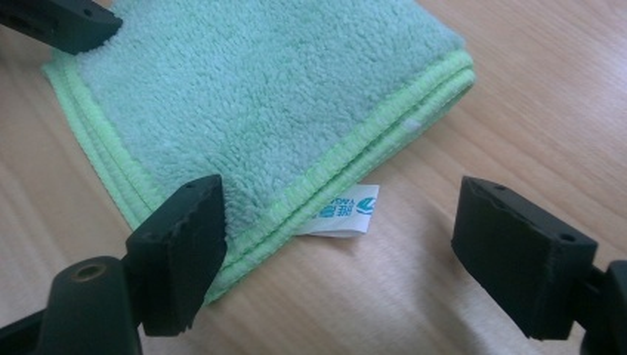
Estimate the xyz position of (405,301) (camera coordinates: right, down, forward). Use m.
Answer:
(0.029, 0.038, 0.099)

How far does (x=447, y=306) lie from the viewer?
0.098m

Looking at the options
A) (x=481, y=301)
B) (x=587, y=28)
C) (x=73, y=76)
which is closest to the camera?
(x=481, y=301)

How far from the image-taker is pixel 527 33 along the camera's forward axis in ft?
0.481

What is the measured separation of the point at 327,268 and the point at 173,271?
5.3 centimetres

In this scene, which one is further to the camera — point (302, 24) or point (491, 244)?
point (302, 24)

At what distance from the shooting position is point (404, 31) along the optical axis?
92 mm

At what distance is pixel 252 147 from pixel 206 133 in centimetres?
1.6

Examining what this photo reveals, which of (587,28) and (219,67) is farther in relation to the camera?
(587,28)

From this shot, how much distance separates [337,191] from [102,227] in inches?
3.23

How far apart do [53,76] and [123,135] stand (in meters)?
0.064

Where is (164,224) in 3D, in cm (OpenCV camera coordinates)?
(-3.0, 0.9, 6.6)

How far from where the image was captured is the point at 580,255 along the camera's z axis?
0.060 m

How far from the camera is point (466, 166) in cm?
11.8

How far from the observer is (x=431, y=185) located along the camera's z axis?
11.5cm

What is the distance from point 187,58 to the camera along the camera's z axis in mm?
107

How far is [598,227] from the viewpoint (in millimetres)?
108

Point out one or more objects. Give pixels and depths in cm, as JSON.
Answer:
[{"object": "little white label", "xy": [348, 212], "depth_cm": 10.6}, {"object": "towel", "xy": [259, 96], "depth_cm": 9.9}]
